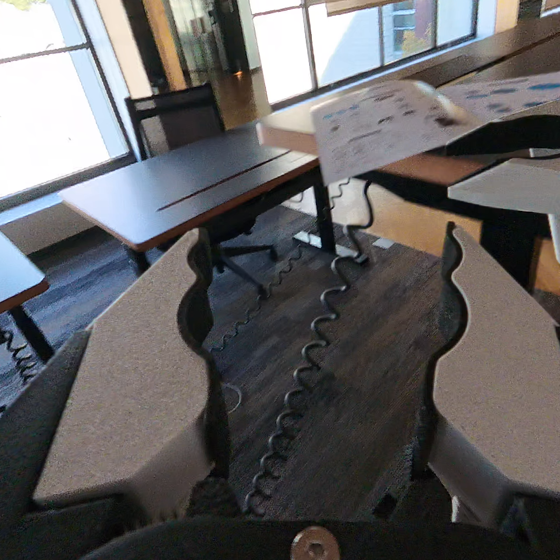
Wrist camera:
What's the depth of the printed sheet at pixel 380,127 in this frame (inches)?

18.8 inches, roughly.

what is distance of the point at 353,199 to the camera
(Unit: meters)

Around 3.008 meters.

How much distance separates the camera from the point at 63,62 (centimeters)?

It's 307.8 centimeters away.

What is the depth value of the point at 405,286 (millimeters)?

Approximately 2085 millimeters.

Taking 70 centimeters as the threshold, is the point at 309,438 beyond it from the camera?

yes

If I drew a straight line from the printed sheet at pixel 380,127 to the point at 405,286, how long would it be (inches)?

About 67.3 inches.

